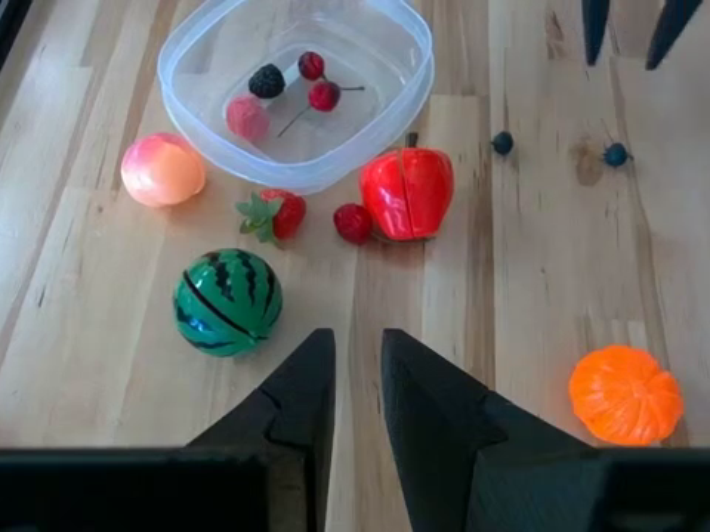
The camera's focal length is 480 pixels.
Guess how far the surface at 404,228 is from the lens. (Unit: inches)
11.4
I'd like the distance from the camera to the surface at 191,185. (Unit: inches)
12.4
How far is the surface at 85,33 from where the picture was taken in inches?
15.8
